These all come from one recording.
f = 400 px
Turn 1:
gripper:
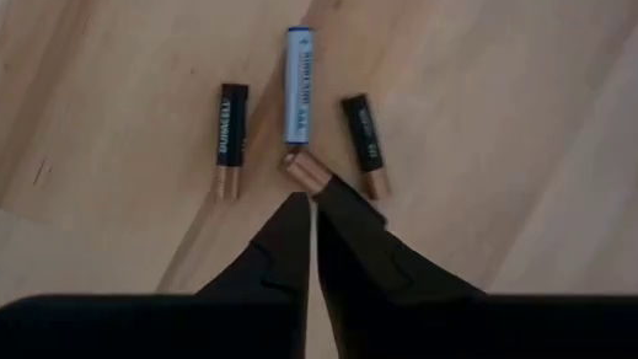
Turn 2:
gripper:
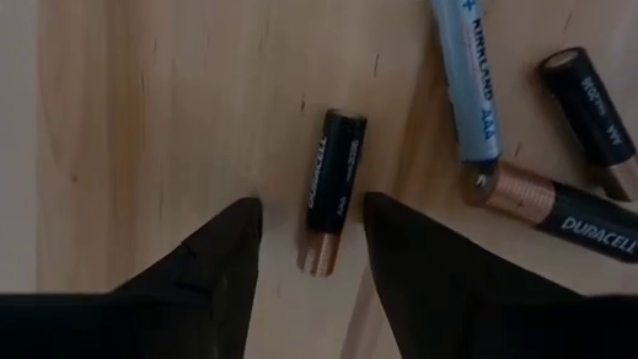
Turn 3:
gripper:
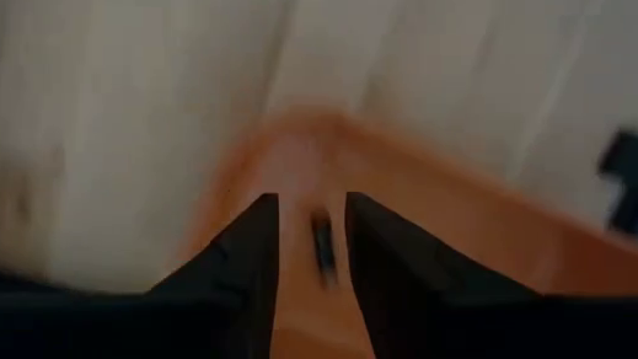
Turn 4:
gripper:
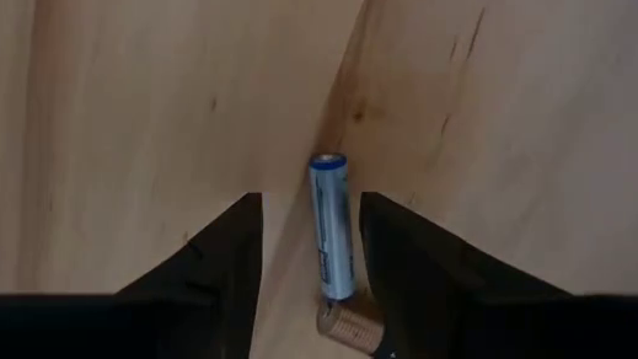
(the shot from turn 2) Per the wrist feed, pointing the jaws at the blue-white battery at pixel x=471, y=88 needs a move up.
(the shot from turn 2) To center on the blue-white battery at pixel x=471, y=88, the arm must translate right.
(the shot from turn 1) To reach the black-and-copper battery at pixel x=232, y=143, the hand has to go left.
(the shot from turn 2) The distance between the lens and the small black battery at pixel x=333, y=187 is 4 inches.
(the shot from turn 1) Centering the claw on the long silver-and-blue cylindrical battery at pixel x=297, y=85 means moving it 0 inches left and 1 inch up.
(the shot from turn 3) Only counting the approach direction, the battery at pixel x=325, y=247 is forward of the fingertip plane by 4 inches.
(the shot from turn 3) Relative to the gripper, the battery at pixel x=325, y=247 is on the right.
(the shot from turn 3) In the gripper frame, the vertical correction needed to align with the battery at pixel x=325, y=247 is 3 inches down.
